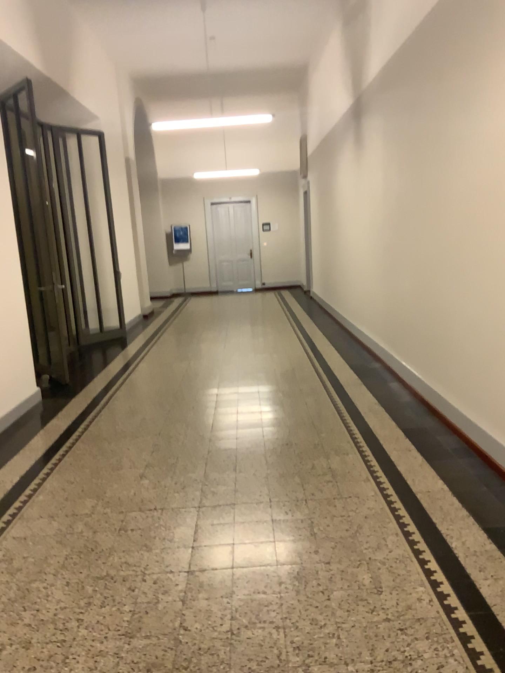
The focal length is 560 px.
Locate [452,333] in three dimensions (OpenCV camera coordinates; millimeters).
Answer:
(1398, 33, 3865)

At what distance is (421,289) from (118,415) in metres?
2.79

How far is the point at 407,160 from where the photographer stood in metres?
4.74

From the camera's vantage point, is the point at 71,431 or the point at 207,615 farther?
the point at 71,431

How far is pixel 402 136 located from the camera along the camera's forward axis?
191 inches

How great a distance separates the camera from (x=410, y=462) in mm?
3469

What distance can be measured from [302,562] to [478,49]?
119 inches

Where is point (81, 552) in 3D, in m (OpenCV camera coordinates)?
(-0.83, 1.09, 2.71)

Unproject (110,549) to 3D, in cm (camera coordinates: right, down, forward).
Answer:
(-69, 108, 271)

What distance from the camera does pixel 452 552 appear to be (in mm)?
2490

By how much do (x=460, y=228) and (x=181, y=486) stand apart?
2.43 m

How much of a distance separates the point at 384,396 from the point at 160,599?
296 cm

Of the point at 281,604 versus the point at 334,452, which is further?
the point at 334,452

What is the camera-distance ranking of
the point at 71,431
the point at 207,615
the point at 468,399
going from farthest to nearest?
the point at 71,431 → the point at 468,399 → the point at 207,615

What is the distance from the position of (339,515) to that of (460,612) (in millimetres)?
872

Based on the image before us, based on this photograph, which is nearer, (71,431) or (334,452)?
(334,452)

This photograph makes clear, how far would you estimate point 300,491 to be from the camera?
127 inches

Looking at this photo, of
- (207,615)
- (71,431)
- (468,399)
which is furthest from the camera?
(71,431)

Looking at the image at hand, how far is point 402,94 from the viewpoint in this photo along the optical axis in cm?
478

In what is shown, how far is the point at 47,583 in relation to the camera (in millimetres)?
2471

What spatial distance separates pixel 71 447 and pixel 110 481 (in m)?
0.82

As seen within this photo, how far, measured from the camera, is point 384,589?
7.52 feet

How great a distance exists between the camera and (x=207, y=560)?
2.58m
